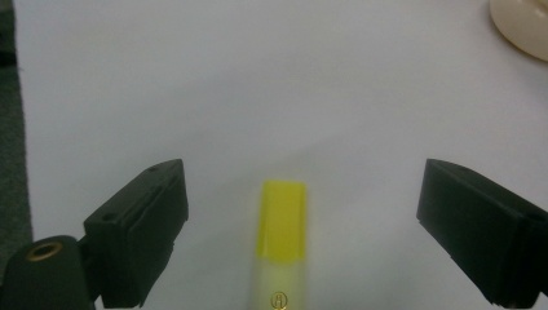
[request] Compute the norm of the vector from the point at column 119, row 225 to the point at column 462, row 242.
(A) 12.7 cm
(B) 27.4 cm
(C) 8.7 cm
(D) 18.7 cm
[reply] C
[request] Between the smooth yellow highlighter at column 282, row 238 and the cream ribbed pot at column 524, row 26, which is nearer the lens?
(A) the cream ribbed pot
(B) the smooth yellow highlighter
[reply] B
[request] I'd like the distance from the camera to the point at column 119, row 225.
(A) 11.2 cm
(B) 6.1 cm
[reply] B
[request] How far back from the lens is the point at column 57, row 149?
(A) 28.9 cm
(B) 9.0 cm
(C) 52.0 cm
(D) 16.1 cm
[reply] D
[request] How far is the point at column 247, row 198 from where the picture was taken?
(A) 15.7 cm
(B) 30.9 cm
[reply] A
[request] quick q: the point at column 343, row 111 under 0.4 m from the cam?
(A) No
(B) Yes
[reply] B
